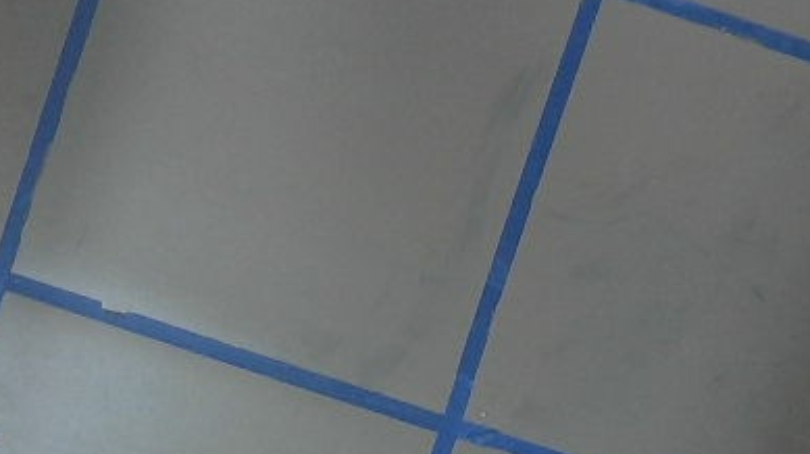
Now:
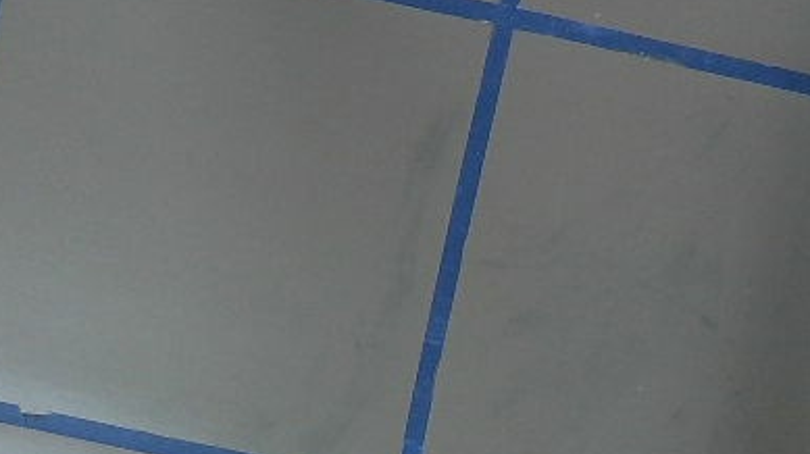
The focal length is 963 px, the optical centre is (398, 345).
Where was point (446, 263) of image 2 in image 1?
[515, 211]
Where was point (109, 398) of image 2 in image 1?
[184, 304]
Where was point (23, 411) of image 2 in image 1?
[105, 307]
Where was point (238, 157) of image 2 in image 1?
[329, 89]
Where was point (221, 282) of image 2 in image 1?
[301, 206]
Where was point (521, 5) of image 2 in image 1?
out of view
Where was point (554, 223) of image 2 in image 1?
[622, 184]
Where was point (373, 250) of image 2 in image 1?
[447, 192]
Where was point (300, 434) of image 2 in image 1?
[360, 357]
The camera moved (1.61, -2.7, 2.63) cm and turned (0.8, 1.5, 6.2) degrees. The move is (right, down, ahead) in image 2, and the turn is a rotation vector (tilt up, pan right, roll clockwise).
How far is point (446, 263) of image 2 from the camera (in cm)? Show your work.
In image 1: (515, 211)
Lens distortion: small
With the camera's turn undone = (515, 211) rotated by (-0.8, -1.5, -6.2) degrees = (475, 215)
Disparity in y = 215 - 263 = -48 px
Pixels from centre = 215 - 345 = -130 px
Depth = (focal length · move down - pixels from centre · move ahead) / disparity = (963 · (-2.7) - (-130) · 2.63) / (-48) = (-2600.1 - (-341.9)) / (-48) = -2258.2 / (-48) = 47.0 cm
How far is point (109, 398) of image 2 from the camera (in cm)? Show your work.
In image 1: (184, 304)
Lens distortion: small
With the camera's turn undone = (184, 304) rotated by (-0.8, -1.5, -6.2) degrees = (155, 342)
Disparity in y = 342 - 398 = -56 px
Pixels from centre = 342 - 345 = -3 px
Depth = (focal length · move down - pixels from centre · move ahead) / disparity = (963 · (-2.7) - (-3) · 2.63) / (-56) = (-2600.1 - (-7.89)) / (-56) = -2592.21 / (-56) = 46.3 cm
